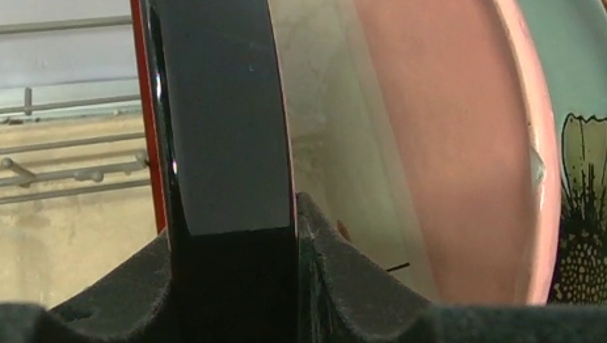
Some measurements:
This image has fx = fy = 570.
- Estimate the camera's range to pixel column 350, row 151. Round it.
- 21 cm
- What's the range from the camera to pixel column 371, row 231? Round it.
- 20 cm
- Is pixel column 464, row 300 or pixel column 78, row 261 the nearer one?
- Pixel column 464, row 300
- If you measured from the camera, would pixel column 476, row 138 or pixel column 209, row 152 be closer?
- Pixel column 209, row 152
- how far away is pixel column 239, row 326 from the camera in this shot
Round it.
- 10 cm
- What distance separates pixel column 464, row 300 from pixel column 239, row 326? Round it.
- 9 cm
